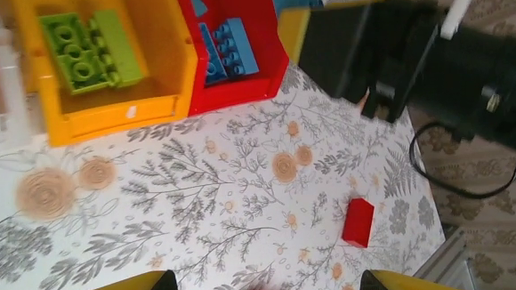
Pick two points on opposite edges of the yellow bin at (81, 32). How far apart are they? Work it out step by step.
Actual size ≈ 12.5 cm
Edges: (21, 53), (177, 0)
Size in the image = sqrt((177 - 21)^2 + (53 - 0)^2) = 165 px
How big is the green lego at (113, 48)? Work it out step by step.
Actual size ≈ 6.7 cm
Edges: (97, 10), (130, 85)
Size in the image = sqrt((130 - 97)^2 + (85 - 10)^2) = 82 px
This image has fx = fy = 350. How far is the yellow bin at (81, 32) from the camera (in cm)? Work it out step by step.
Depth = focal length * actual size / size in the image = 350 * 12.5 / 165 = 26.5 cm
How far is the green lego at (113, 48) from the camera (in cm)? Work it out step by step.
Depth = focal length * actual size / size in the image = 350 * 6.7 / 82 = 28.6 cm
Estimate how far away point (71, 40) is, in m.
0.284
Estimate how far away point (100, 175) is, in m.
0.305
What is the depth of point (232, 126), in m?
0.402
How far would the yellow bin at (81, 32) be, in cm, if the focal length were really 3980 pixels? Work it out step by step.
Depth = focal length * actual size / size in the image = 3980 * 12.5 / 165 = 301.5 cm
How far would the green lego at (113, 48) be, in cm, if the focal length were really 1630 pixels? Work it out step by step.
Depth = focal length * actual size / size in the image = 1630 * 6.7 / 82 = 133.2 cm
